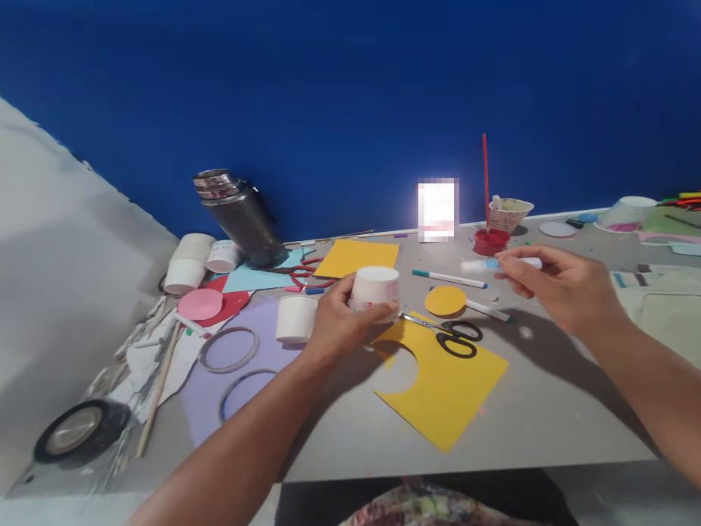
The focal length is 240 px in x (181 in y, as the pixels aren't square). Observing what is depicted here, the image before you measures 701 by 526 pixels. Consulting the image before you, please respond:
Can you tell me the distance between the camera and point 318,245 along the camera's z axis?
1.862 ft

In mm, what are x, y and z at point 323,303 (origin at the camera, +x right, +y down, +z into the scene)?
(-31, 62, 281)

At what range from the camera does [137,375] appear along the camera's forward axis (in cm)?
36.8

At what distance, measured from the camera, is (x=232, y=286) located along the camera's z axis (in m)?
0.489

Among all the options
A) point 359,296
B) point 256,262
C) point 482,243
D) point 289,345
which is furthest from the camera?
point 256,262

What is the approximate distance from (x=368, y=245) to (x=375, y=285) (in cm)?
27.6

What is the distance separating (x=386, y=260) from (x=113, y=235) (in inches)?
19.41

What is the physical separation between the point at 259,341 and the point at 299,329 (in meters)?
0.082

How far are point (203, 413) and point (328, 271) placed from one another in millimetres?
304

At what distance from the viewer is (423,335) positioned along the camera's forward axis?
1.104ft

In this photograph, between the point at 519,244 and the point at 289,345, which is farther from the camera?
the point at 519,244

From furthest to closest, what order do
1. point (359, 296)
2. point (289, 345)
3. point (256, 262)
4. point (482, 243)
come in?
point (256, 262) > point (482, 243) > point (289, 345) > point (359, 296)

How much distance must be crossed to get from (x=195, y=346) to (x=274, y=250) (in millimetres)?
253

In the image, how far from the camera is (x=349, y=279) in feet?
0.973

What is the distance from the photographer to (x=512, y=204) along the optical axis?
0.475m

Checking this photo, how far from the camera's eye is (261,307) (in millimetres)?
432

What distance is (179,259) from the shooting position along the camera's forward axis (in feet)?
1.637

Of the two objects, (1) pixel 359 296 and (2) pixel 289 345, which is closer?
(1) pixel 359 296

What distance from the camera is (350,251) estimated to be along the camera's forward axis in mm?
523

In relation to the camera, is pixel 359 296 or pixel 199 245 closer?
pixel 359 296

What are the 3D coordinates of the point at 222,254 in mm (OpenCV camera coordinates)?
(-258, -22, 501)

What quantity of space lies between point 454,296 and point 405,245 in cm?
20.6

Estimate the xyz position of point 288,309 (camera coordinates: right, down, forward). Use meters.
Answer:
(-0.091, 0.092, 0.367)
